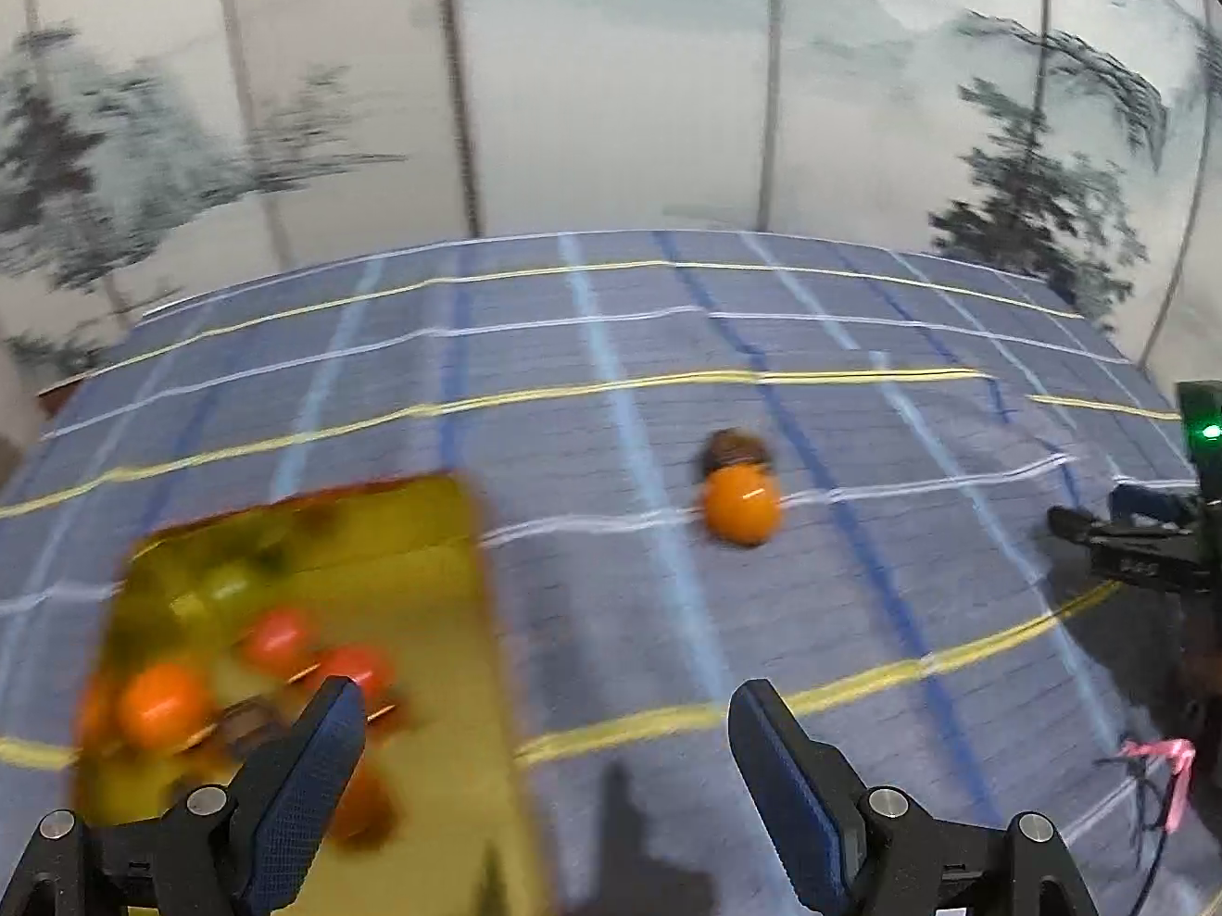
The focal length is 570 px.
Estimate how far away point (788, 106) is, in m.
0.67
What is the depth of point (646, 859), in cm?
17.4
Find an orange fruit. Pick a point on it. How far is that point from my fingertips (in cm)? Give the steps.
Where the fingertips would meet: pixel (543, 680), depth: about 13.1 cm
Orange fruit: pixel (740, 495), depth: about 25.2 cm
Forward = object depth - fingertip depth = 25.2 - 13.1 = 12.1 cm
Right of the fingertips: about 9.1 cm
Down from the fingertips: about -5.1 cm
Straight-line distance = sqrt(forward^2 + right^2 + down^2) = sqrt(12.1^2 + 9.1^2 + (-5.1)^2) = 16.0 cm
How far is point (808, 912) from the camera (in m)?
0.15
